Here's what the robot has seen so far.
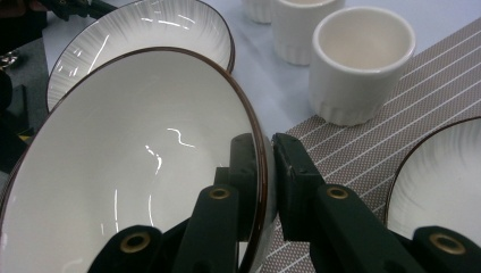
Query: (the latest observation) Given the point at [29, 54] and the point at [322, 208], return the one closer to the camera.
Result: point at [322, 208]
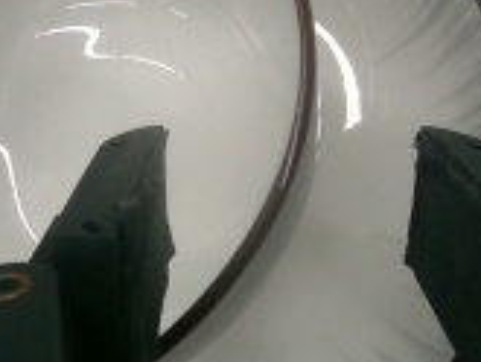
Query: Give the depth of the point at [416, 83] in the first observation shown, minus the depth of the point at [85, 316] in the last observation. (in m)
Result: 0.143
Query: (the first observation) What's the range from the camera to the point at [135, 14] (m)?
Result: 0.273
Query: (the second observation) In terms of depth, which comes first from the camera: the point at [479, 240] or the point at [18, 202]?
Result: point at [479, 240]
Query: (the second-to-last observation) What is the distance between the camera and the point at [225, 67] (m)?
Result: 0.213
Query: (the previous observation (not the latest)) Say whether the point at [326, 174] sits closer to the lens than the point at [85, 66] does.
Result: Yes.
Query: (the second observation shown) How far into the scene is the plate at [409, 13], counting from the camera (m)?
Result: 0.154
